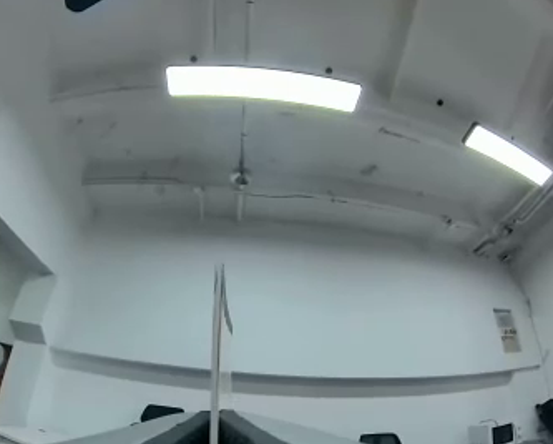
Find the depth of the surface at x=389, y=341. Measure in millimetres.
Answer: About 2135 millimetres from the camera.
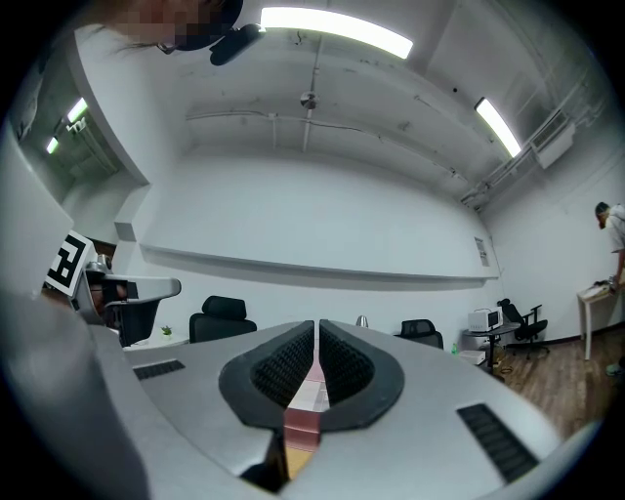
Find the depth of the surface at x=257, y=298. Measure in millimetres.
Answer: About 1183 millimetres from the camera.
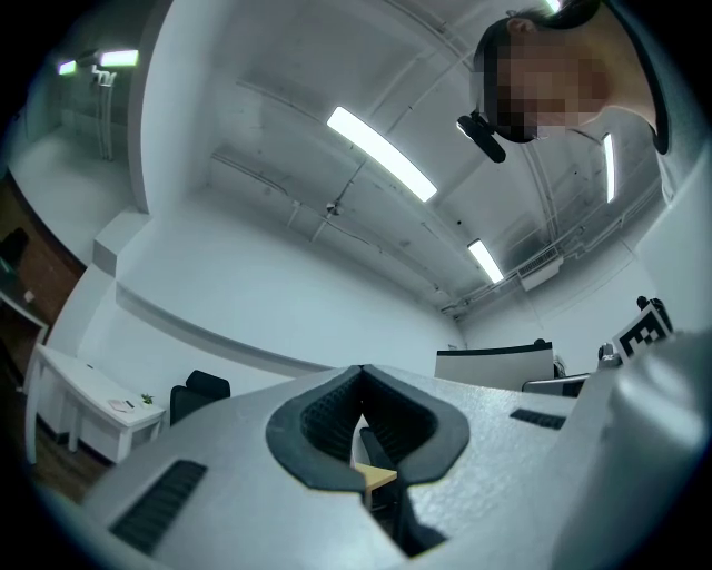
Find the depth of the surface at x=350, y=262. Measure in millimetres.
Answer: About 2655 millimetres from the camera.
